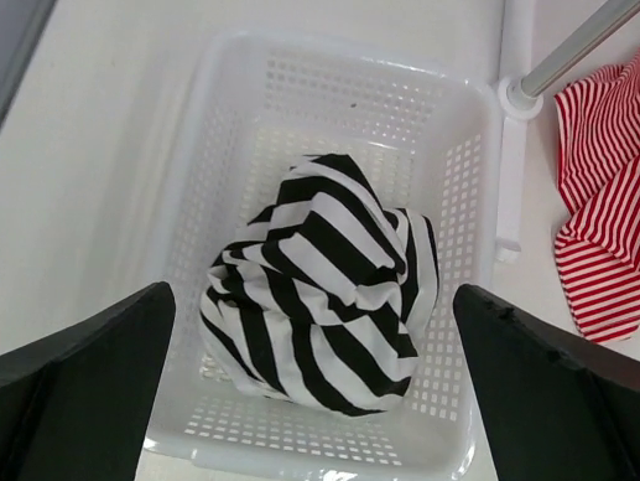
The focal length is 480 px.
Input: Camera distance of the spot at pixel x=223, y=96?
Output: 16.7 inches.
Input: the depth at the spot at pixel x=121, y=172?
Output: 18.6 inches.
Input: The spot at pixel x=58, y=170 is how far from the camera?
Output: 18.3 inches.
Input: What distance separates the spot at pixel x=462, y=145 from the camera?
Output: 17.9 inches.
